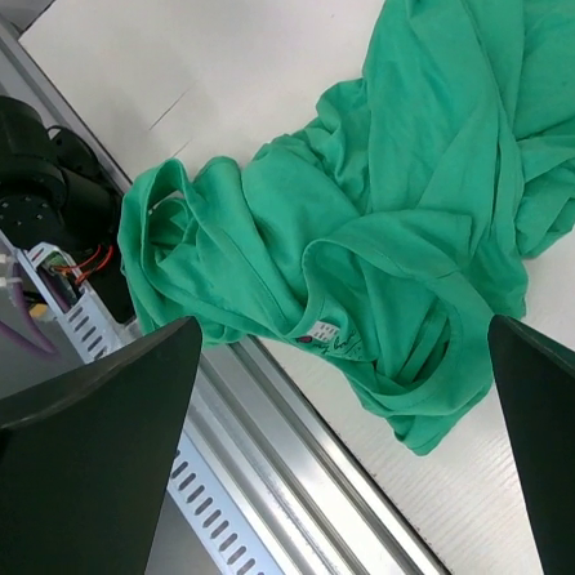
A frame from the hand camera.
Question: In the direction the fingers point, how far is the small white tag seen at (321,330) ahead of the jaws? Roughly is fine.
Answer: 10 cm

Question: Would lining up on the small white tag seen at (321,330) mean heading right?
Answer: no

